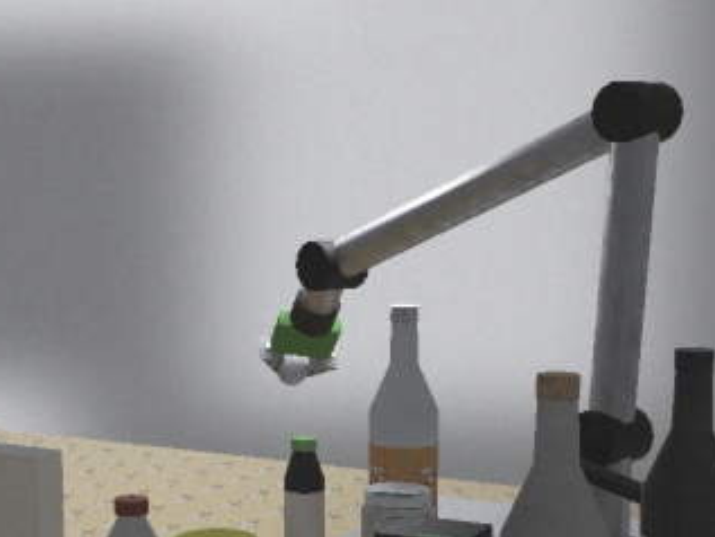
The camera depth at the spot at pixel (411, 350) is 1.55 metres.
The camera depth at the spot at pixel (411, 452) is 1.53 metres.
The camera depth at the spot at pixel (619, 465) is 1.57 metres.
The camera depth at the spot at pixel (477, 511) is 1.89 metres.
The camera depth at the spot at pixel (495, 515) is 1.86 metres.
The camera depth at the spot at pixel (567, 533) is 0.98 metres.
The spot at pixel (409, 438) lies at roughly 1.53 metres from the camera.
